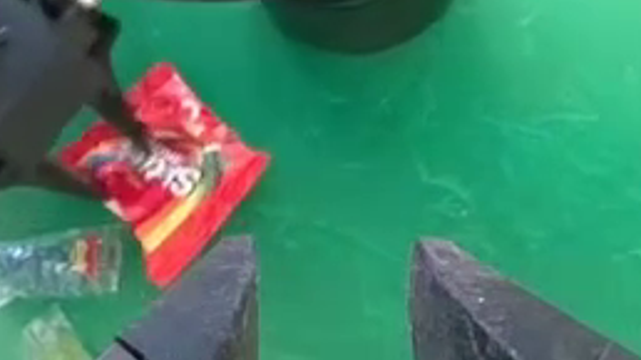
the spot at (344, 38) camera range: 396 millimetres
the spot at (6, 271) depth from viewpoint: 395 millimetres
the spot at (212, 135) depth (from camera): 392 millimetres
